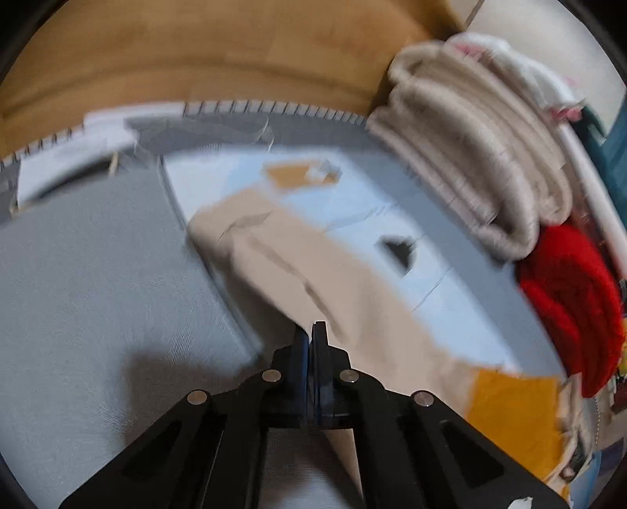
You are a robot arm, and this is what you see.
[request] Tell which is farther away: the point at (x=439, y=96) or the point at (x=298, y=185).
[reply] The point at (x=439, y=96).
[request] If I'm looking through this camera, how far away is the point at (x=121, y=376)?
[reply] 10.8 centimeters.
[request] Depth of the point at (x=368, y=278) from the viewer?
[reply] 20.2 centimeters.
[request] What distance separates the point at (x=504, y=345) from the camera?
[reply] 28.5 centimeters.
